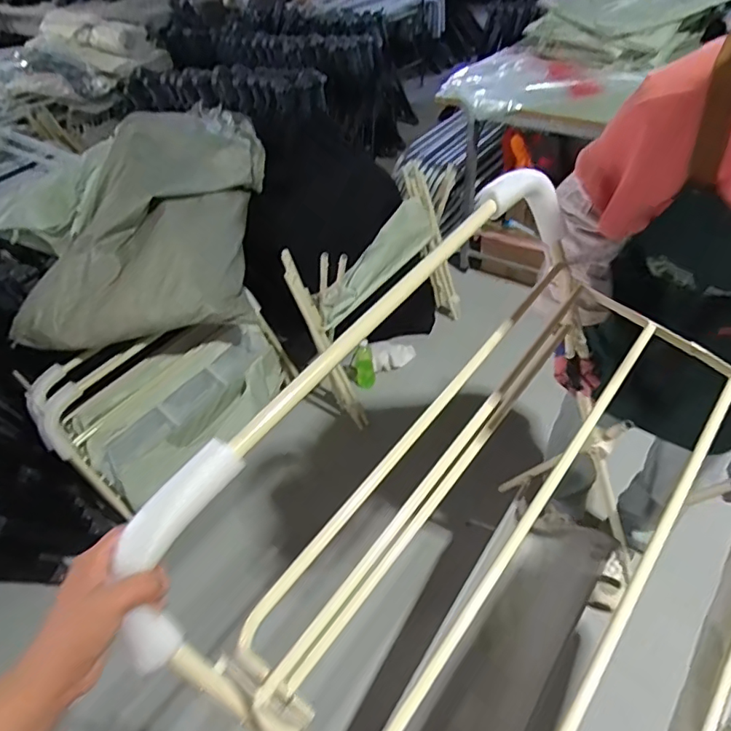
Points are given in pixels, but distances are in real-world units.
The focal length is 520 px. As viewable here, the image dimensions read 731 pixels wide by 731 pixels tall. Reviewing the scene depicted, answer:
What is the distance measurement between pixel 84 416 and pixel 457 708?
121.2cm

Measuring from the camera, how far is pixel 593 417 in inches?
25.68

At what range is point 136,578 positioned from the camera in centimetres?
39.4

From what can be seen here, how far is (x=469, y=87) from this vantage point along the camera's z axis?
6.516ft

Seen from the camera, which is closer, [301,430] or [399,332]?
[301,430]

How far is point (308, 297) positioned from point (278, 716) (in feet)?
4.082

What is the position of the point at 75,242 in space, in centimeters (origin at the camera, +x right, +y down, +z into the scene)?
(-81.5, -34.7, 146.6)

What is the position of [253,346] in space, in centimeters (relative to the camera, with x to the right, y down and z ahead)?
(-37.5, -6.5, 175.1)

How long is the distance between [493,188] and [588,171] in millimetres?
195

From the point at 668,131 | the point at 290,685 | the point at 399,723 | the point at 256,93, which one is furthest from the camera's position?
the point at 256,93

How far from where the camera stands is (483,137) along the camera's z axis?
217.6cm

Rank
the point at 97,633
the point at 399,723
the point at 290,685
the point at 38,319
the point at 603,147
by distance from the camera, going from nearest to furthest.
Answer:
the point at 97,633 < the point at 399,723 < the point at 290,685 < the point at 603,147 < the point at 38,319

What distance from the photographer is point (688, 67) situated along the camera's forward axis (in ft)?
1.955

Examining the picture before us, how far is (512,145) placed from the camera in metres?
2.069

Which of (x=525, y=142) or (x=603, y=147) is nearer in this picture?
(x=603, y=147)

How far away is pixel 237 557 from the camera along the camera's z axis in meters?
1.584

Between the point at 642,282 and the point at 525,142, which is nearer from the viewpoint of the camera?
the point at 642,282

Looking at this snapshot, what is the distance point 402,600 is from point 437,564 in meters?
0.153

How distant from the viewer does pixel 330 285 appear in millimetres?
1651

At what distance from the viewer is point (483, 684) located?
44.16 inches

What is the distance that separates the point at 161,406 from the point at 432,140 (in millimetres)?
1824

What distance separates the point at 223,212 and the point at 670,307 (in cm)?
129.9

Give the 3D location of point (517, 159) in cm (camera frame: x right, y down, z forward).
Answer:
(59.3, -80.6, 203.8)
